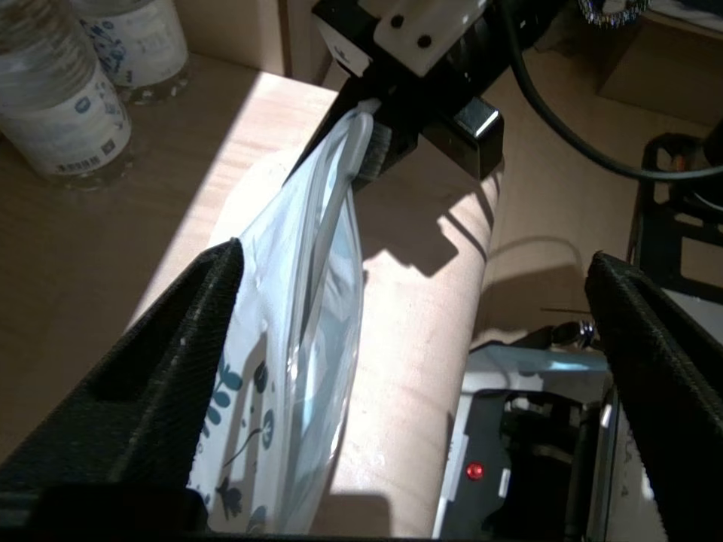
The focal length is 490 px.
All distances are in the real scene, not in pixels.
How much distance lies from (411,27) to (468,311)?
0.188 m

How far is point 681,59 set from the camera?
123.3 centimetres

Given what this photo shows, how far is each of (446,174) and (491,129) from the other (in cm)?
16.8

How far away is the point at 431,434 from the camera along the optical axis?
291 millimetres

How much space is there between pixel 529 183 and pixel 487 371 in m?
0.655

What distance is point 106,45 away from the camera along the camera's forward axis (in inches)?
12.55

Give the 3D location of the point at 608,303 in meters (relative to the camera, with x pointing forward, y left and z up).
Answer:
(0.107, -0.055, -0.007)

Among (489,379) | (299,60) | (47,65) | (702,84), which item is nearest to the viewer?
(47,65)

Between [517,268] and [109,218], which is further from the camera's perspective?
[517,268]

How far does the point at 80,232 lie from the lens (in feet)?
1.071

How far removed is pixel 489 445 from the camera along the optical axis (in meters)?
0.774

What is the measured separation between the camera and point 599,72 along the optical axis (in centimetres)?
145.4

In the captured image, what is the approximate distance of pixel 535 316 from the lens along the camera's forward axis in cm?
113.2

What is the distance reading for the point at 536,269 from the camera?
1.183 m

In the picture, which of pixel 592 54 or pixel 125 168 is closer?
pixel 125 168

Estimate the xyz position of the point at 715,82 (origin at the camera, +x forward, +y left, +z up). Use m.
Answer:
(1.259, -0.934, 0.498)

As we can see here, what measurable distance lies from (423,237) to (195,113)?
0.645 feet

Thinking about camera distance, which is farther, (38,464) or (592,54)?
(592,54)

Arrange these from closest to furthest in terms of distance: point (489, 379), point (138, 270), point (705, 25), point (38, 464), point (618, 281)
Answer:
point (38, 464)
point (618, 281)
point (138, 270)
point (489, 379)
point (705, 25)

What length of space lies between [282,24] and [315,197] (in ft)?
0.781

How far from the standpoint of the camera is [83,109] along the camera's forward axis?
0.928 ft

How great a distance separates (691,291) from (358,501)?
0.416 m

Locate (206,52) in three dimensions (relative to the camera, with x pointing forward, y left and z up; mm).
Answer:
(397, 124, 175)
